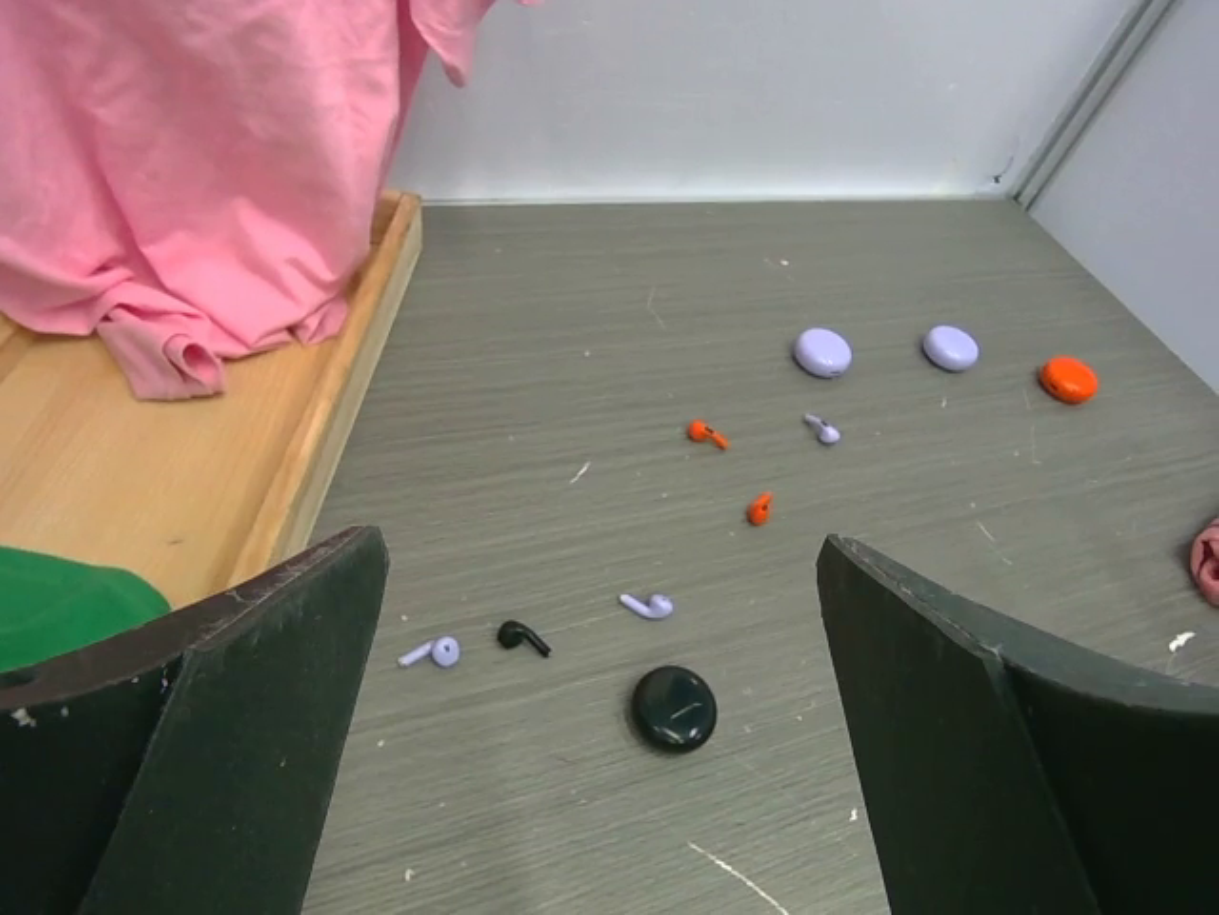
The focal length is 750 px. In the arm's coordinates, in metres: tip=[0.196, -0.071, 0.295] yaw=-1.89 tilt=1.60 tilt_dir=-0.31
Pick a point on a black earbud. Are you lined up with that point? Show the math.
Black earbud: pixel (515, 633)
Going straight down, the gripper lands at: (498, 874)
Gap right in the image: about -0.004 m
Gap up in the image: about 0.123 m
Image right, in the arm's axes = (cos(yaw), sin(yaw)) = (cos(-1.89), sin(-1.89)) = (-0.314, -0.949)
Image up, in the arm's axes = (-sin(yaw), cos(yaw)) = (0.949, -0.314)
Move = gap right * image right + gap up * image up = -0.004 * (-0.314, -0.949) + 0.123 * (0.949, -0.314) = (0.118, -0.035) m
Goal = tip + move = (0.196, -0.071) + (0.118, -0.035) = (0.314, -0.106) m
Length of the move = sqrt(0.118^2 + (-0.035)^2) = 0.123 m
Lined up (within 0.02 m)? 0.123 >= 0.02, so no
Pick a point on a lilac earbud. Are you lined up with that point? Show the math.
Lilac earbud: pixel (446, 652)
Going straight down, the gripper lands at: (498, 874)
Gap right in the image: about -0.041 m
Gap up in the image: about 0.109 m
Image right, in the arm's axes = (cos(yaw), sin(yaw)) = (cos(-1.89), sin(-1.89)) = (-0.314, -0.949)
Image up, in the arm's axes = (-sin(yaw), cos(yaw)) = (0.949, -0.314)
Move = gap right * image right + gap up * image up = -0.041 * (-0.314, -0.949) + 0.109 * (0.949, -0.314) = (0.116, 0.005) m
Goal = tip + move = (0.196, -0.071) + (0.116, 0.005) = (0.312, -0.066) m
Length of the move = sqrt(0.116^2 + 0.005^2) = 0.116 m
Lined up (within 0.02 m)? 0.116 >= 0.02, so no
